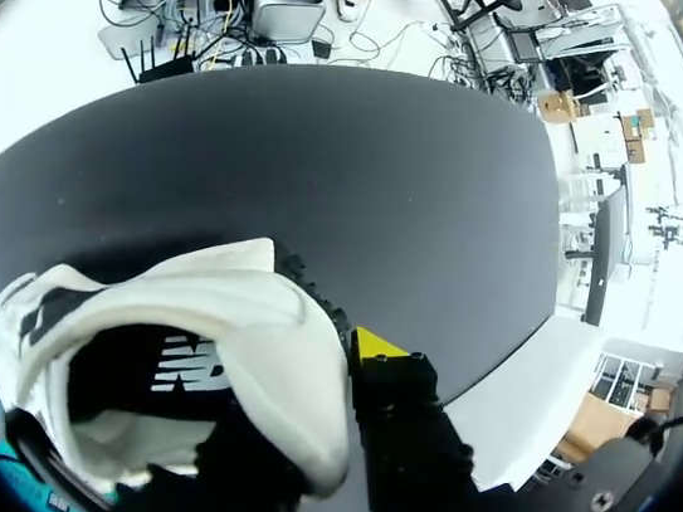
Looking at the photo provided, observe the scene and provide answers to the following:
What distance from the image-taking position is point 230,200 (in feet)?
0.57

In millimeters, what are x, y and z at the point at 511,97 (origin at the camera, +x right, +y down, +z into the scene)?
(1118, -995, 1224)

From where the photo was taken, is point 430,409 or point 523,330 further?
point 523,330

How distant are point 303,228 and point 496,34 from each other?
172.2 centimetres

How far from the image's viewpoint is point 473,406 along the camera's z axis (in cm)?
27.7

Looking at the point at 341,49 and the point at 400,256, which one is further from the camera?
the point at 341,49

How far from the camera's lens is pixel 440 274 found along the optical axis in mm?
259

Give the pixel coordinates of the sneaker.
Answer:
[215, 331]

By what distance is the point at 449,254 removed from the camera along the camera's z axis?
26.1cm

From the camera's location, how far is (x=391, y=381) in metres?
0.08

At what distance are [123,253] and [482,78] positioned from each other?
1809 mm

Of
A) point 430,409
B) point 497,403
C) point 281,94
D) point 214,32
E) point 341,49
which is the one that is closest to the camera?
point 430,409

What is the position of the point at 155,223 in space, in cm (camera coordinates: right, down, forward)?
(-13.4, -2.1, 15.5)

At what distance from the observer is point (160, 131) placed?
146 millimetres

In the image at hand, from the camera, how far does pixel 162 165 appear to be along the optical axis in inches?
5.96

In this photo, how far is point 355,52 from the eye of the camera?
3.093ft

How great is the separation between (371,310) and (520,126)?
357 millimetres

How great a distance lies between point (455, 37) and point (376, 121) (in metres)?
1.70
